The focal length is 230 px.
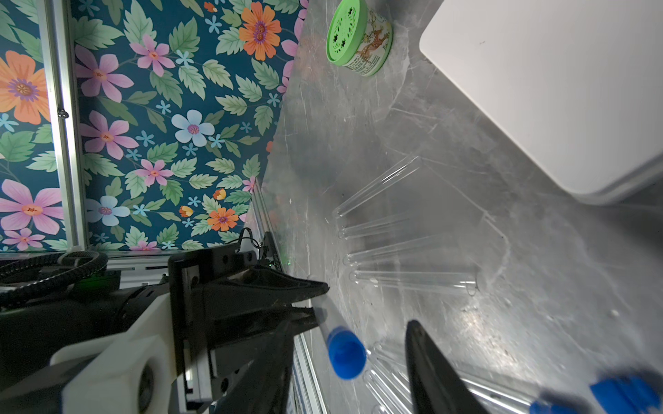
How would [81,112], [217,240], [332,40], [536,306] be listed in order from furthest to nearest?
[217,240] → [81,112] → [332,40] → [536,306]

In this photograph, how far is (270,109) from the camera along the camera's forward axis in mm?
625

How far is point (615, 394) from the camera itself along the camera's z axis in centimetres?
11.1

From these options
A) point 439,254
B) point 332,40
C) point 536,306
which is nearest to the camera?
point 536,306

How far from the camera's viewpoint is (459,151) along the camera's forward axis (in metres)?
0.193

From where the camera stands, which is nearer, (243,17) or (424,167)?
(424,167)

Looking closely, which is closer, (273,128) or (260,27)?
(260,27)

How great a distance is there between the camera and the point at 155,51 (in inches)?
19.17

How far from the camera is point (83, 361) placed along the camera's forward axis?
0.344ft

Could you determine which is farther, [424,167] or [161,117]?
[161,117]

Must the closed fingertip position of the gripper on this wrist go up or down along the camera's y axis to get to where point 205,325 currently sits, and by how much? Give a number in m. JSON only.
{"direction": "down", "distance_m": 0.031}

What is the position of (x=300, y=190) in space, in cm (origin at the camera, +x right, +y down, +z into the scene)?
(-7.8, -2.1, 43.8)

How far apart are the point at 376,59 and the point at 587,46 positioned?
20.8 centimetres

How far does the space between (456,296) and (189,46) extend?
0.651 meters

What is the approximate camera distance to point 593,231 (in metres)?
0.127

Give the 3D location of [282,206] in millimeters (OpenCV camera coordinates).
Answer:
(-127, 9, 503)

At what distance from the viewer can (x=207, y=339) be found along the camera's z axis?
0.531 ft

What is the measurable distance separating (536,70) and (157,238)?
90.9 cm

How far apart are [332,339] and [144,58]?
65.4 cm

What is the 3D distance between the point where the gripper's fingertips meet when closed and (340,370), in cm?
1.9

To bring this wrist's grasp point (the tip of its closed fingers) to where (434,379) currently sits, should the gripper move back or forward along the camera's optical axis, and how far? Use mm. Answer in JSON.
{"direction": "back", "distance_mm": 34}

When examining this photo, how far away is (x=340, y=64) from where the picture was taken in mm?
273

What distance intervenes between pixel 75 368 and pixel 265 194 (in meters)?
0.529

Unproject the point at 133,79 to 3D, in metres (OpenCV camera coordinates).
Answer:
(-0.449, -0.245, 0.498)

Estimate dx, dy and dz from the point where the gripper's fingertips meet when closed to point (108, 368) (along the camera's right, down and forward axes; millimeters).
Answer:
(-97, 13, 0)

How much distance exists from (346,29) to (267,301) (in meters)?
0.267

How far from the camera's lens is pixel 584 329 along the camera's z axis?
12.6cm
